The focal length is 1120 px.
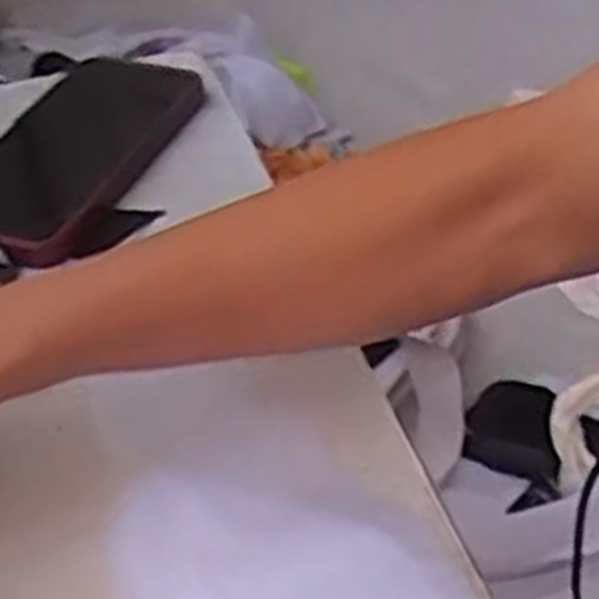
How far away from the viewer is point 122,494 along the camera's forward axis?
414 millimetres

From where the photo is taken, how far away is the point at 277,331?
0.399 meters

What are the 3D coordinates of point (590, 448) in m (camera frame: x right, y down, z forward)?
(0.237, 0.121, 0.905)

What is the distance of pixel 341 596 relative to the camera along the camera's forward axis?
371 millimetres

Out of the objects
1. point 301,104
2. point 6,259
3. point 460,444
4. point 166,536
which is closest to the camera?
point 166,536

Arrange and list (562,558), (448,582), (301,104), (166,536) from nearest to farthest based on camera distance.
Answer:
(448,582) < (166,536) < (562,558) < (301,104)

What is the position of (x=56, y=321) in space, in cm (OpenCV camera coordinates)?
(-8.0, 0.7, 37.3)

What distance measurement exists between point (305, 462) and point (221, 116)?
0.249m

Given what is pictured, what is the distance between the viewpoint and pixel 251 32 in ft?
4.570

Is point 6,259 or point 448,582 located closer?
point 448,582

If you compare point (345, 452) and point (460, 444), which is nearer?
point (345, 452)

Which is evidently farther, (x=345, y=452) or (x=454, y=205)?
(x=345, y=452)

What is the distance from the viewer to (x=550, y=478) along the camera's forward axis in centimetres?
87.6

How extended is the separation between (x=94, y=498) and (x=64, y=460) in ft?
0.079

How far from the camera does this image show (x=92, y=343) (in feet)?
1.242

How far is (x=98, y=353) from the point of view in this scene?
1.257 feet

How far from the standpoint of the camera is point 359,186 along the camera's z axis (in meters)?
0.385

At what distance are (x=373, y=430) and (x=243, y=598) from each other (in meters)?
0.084

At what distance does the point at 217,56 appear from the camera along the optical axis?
4.288 feet

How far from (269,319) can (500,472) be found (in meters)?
0.575

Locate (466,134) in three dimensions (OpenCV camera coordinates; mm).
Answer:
(60, -59, 396)

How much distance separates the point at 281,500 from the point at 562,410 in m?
0.552

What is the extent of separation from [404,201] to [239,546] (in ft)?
0.436
